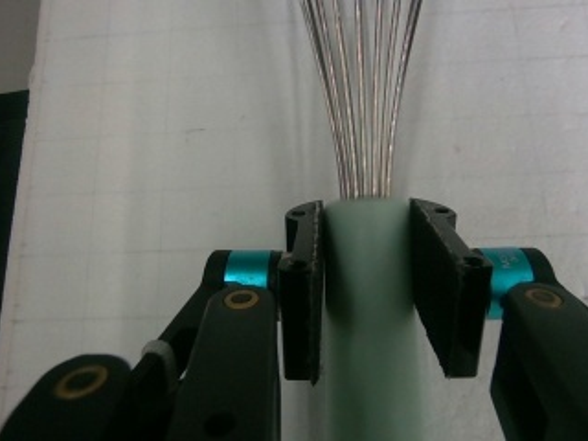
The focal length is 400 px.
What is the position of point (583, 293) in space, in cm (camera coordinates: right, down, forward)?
(8.3, 2.1, 10.8)

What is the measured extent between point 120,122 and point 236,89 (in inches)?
1.61

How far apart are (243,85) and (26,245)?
3.44 inches

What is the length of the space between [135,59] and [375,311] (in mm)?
122

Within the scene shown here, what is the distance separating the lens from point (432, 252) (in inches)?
2.91

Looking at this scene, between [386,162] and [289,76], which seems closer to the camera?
[386,162]

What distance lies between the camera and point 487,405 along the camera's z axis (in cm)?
10.6

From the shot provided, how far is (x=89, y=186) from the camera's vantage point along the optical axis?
0.136 metres

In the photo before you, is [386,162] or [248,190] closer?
[386,162]

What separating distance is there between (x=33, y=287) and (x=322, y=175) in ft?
0.320

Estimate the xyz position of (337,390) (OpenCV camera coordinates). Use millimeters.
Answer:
(9, 34, 80)

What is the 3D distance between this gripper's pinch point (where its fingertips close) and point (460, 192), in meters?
0.037

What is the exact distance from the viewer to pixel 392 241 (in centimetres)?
8.2

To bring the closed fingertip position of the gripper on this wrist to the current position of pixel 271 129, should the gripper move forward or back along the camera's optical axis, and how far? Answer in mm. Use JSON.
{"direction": "forward", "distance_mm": 20}

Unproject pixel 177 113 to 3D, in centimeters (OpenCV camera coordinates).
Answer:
(-3.9, -3.6, 13.7)

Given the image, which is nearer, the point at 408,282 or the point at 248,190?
the point at 408,282

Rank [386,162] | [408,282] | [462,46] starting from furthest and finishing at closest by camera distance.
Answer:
[462,46]
[386,162]
[408,282]

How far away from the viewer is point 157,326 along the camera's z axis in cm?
12.4

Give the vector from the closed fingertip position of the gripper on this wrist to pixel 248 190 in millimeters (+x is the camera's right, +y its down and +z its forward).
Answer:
(-32, -16, 17)

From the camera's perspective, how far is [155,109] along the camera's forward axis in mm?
139

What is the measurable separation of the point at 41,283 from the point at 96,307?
2.0cm

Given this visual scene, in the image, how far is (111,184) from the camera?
0.444ft

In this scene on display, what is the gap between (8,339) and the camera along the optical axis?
0.130m

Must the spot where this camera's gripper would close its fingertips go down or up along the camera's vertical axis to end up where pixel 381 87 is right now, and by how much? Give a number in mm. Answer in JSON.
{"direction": "up", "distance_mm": 45}

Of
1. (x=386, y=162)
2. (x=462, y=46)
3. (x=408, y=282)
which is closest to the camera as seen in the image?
(x=408, y=282)

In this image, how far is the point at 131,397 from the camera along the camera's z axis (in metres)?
0.050

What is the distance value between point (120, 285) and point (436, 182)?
0.103 m
